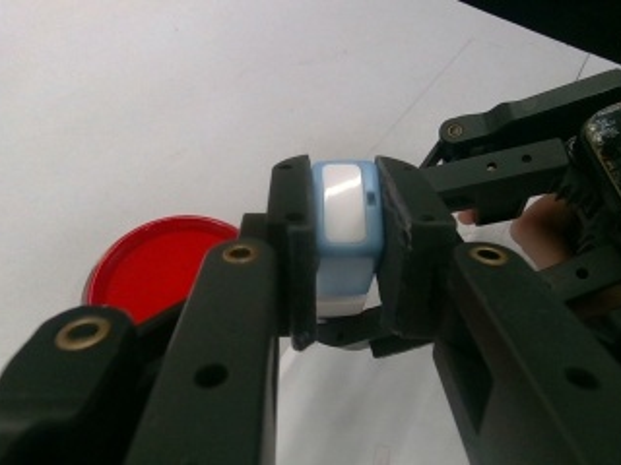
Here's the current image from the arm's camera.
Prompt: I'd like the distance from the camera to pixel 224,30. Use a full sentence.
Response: The distance between the camera and pixel 224,30 comes out to 0.325 m.

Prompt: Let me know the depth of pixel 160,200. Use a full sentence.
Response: The range from the camera to pixel 160,200 is 0.221 m.

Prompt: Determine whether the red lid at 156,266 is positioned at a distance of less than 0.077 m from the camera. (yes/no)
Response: no

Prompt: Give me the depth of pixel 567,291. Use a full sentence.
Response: The distance between the camera and pixel 567,291 comes out to 0.111 m.

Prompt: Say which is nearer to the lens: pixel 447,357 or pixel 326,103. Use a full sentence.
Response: Between pixel 447,357 and pixel 326,103, the lens is nearest to pixel 447,357.

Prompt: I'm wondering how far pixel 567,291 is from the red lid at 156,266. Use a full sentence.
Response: Measured point to point, the red lid at 156,266 and pixel 567,291 are 0.154 m apart.

